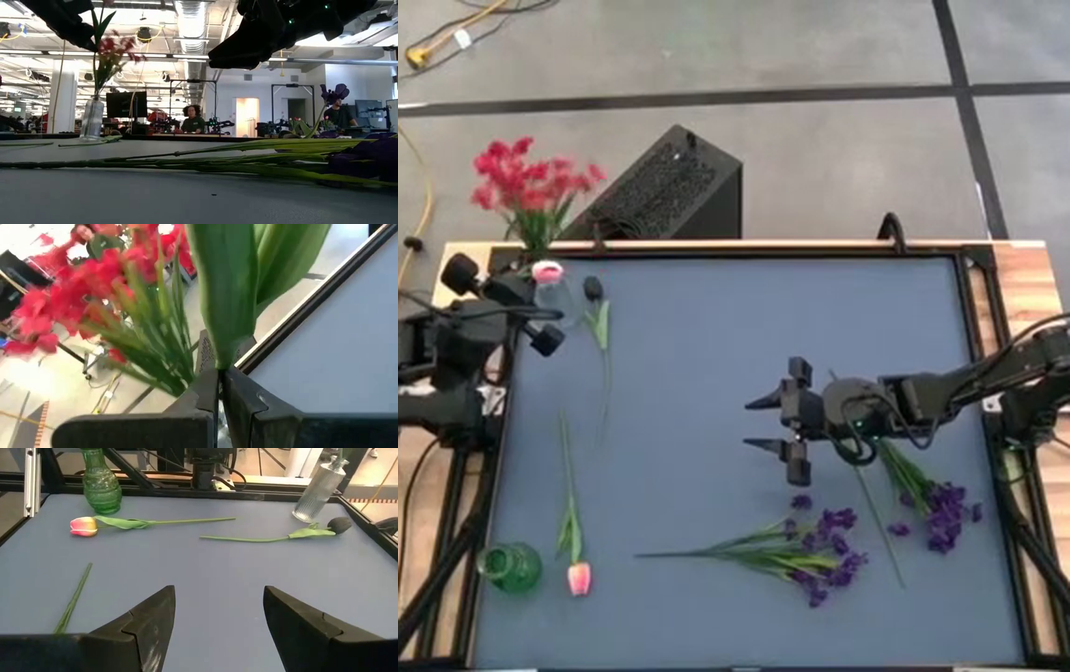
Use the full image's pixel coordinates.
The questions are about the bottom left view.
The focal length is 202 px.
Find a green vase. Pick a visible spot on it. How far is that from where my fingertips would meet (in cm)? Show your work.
Where the fingertips would meet: at (220, 595), depth ≈ 10.9 cm
Green vase: at (102, 491), depth ≈ 39.7 cm
Ahead = object depth − fingertip depth = 39.7 − 10.9 = 28.8 cm
Right of the fingertips ≈ -20.9 cm
Down from the fingertips ≈ -15.7 cm
Distance = √(ahead² + right² + down²) = √(28.8² + (-20.9)² + (-15.7)²) = 38.9 cm
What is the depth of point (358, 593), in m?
0.320
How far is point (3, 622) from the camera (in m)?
0.247
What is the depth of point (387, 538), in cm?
41.1
